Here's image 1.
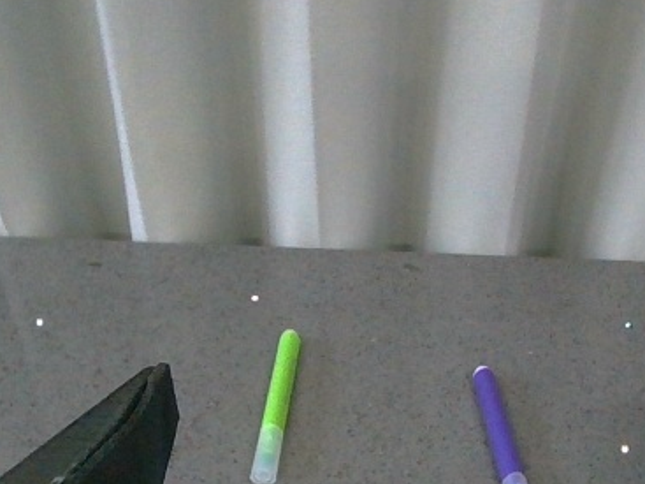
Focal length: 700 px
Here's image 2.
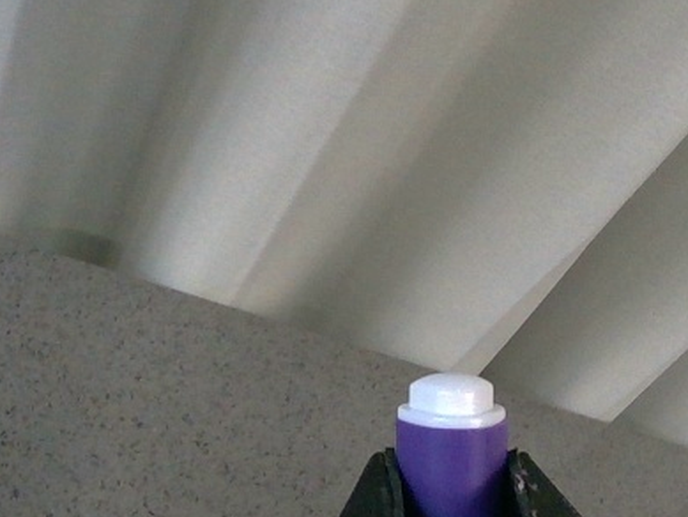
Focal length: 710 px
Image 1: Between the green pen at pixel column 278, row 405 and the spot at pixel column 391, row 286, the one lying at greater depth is the spot at pixel column 391, row 286.
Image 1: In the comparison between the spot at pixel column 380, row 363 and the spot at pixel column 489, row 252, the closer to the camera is the spot at pixel column 380, row 363.
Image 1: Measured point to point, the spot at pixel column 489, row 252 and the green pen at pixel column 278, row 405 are 27.6cm apart.
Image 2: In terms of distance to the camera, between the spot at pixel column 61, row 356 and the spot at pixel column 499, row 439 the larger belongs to the spot at pixel column 61, row 356.
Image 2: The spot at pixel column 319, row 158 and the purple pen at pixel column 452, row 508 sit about 28.2cm from each other.
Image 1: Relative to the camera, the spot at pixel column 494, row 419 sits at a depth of 45.8cm.
